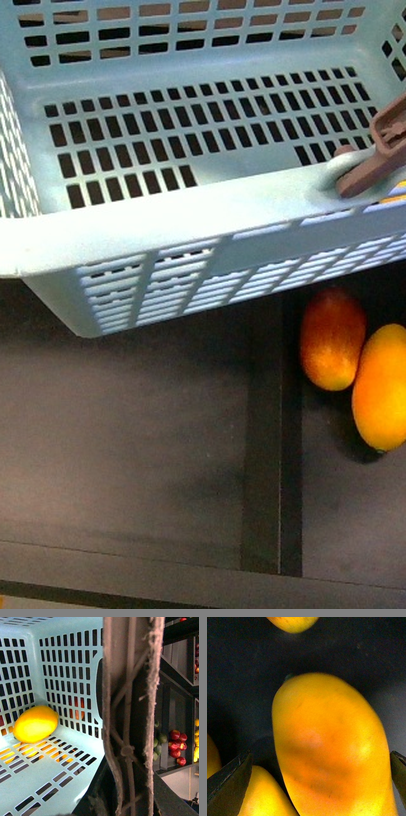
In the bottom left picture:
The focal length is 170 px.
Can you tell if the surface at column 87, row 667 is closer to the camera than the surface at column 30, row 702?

Yes.

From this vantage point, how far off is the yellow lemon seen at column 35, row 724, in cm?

29.5

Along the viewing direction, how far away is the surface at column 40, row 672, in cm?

31.9

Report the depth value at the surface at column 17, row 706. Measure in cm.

30.7

